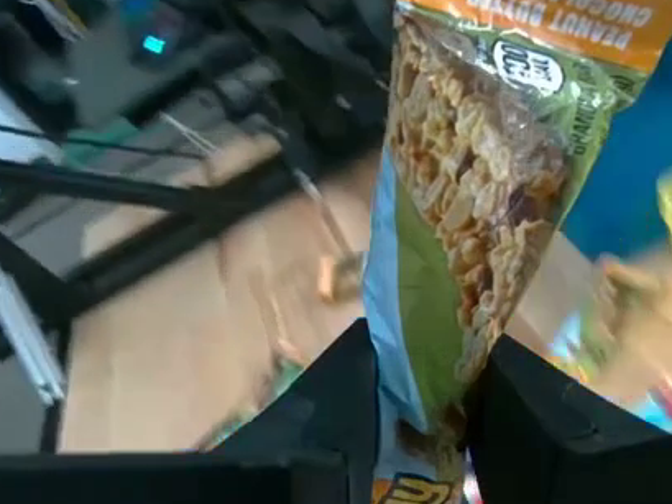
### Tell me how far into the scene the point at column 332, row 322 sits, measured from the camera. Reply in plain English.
The depth of the point at column 332, row 322 is 44.9 centimetres.

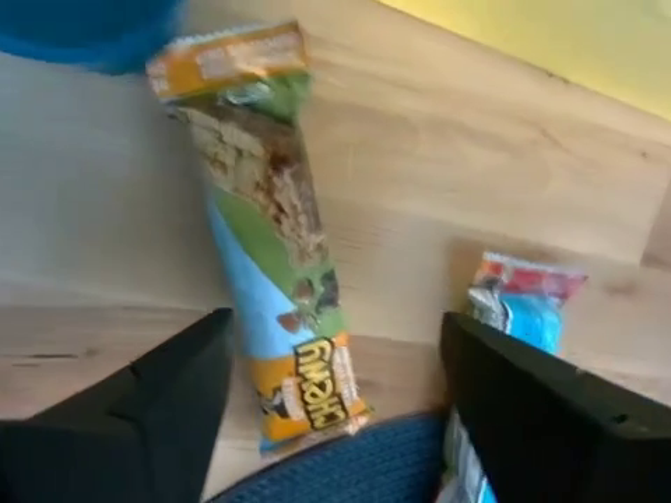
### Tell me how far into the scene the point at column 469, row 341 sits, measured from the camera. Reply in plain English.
The depth of the point at column 469, row 341 is 9.1 centimetres.

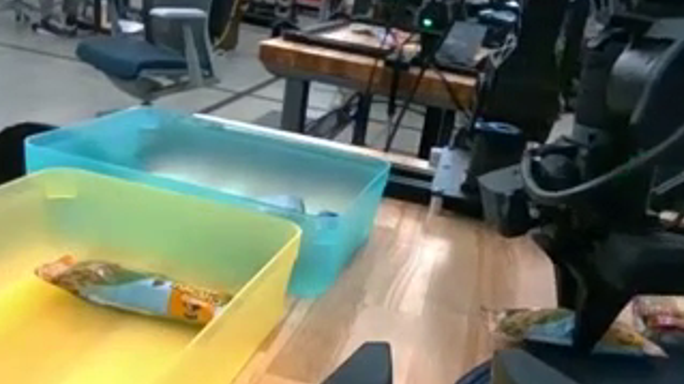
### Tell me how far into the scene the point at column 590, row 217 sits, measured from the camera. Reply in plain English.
The depth of the point at column 590, row 217 is 42.1 centimetres.

